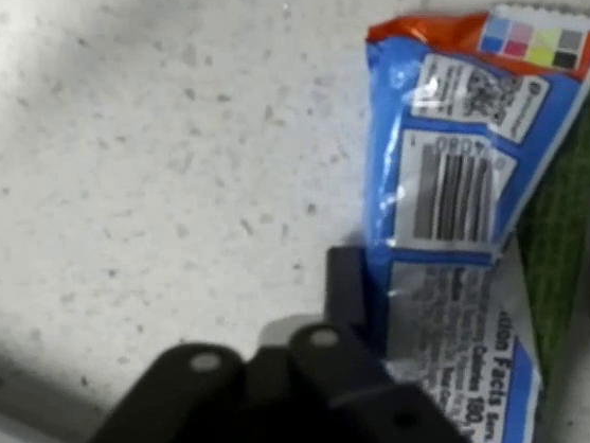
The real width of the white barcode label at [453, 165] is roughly 0.02 m.
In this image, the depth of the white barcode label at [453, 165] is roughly 0.15 m.
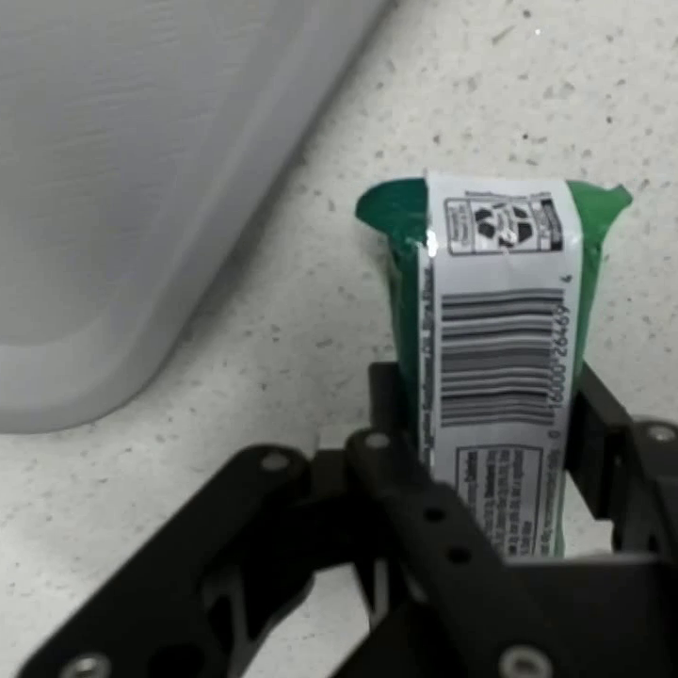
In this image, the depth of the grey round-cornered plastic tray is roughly 0.17 m.
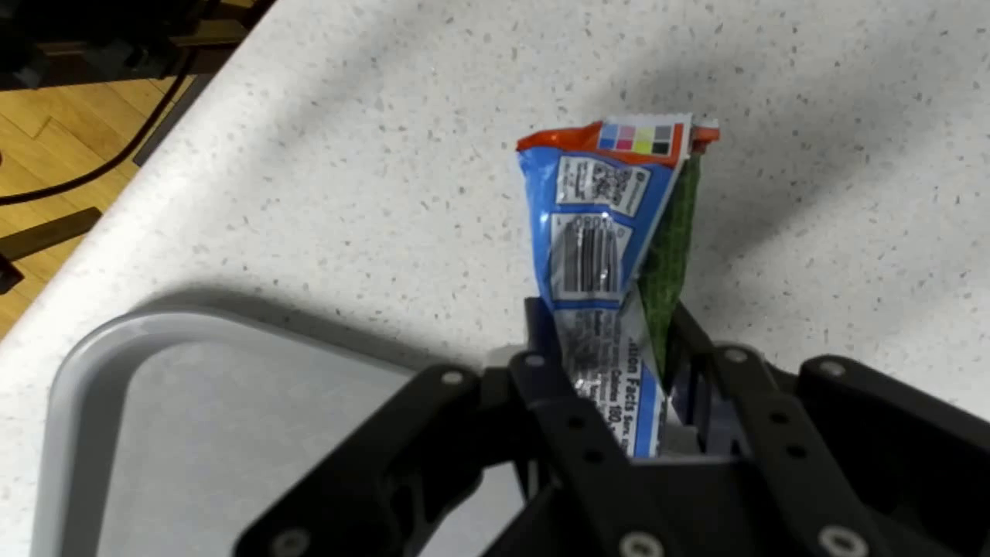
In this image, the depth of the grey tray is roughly 0.23 m.
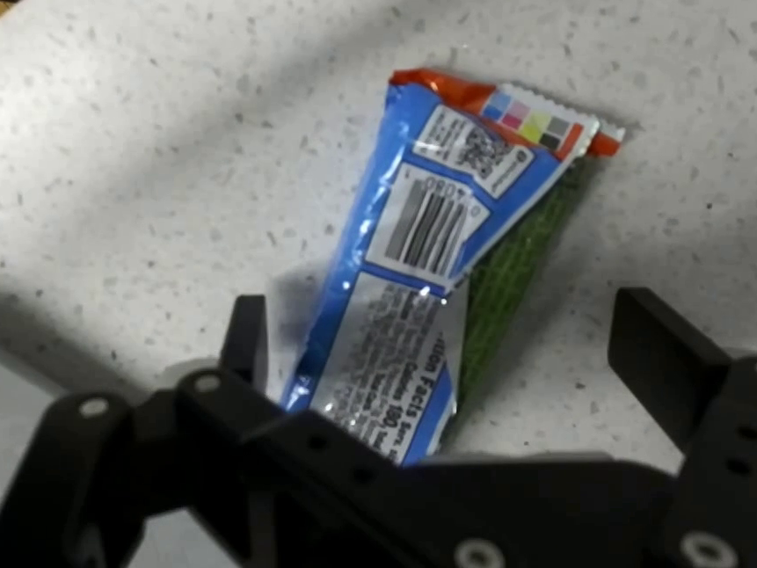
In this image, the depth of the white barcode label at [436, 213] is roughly 0.14 m.
